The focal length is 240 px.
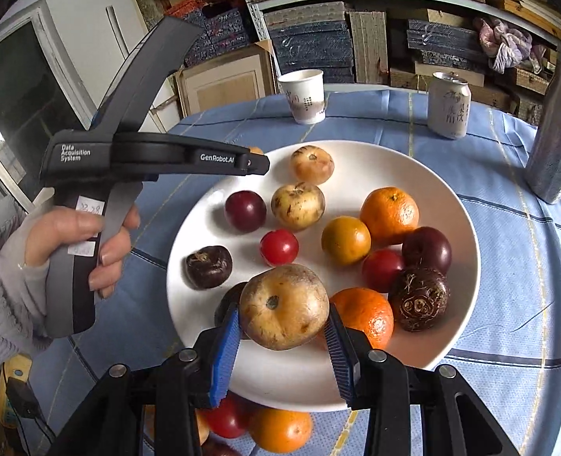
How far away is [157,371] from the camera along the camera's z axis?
0.215ft

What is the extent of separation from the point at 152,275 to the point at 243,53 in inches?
48.39

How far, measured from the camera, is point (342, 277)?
0.180 meters

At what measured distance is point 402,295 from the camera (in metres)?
0.125

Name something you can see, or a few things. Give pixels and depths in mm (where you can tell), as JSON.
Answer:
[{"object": "larger pale tan fruit", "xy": [284, 305], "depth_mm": 101}, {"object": "plate", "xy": [443, 206], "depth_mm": 174}, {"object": "blue tablecloth", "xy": [519, 295]}, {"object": "yellow-orange fruit", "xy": [346, 239], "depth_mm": 164}, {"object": "dark brown fruit", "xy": [418, 298], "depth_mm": 119}]

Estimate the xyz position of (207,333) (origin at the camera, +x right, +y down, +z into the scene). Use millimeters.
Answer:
(-29, 41, 88)

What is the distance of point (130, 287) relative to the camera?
0.242m

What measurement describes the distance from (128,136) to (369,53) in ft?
3.983

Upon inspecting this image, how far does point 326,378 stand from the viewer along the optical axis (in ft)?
0.417

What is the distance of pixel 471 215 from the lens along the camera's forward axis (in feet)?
0.617

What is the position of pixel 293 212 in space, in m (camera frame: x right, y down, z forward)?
(0.010, -0.012, 0.192)

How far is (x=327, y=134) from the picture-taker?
13.39 inches

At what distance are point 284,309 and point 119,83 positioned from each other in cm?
13.4

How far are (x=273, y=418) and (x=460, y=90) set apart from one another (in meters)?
0.390

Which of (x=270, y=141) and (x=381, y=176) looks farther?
(x=270, y=141)

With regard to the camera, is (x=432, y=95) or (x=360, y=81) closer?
(x=432, y=95)

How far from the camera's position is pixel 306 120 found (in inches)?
14.70

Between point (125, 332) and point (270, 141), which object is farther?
point (270, 141)
